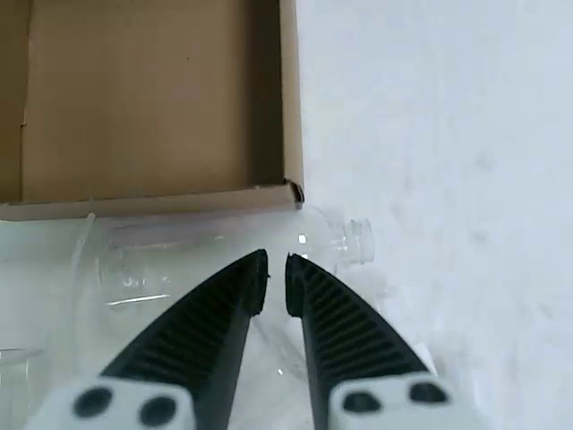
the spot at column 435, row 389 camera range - 78 mm
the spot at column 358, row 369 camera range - 86 mm
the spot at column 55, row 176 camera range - 222 mm
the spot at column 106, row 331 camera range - 207 mm
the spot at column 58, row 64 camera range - 235 mm
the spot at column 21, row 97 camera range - 228 mm
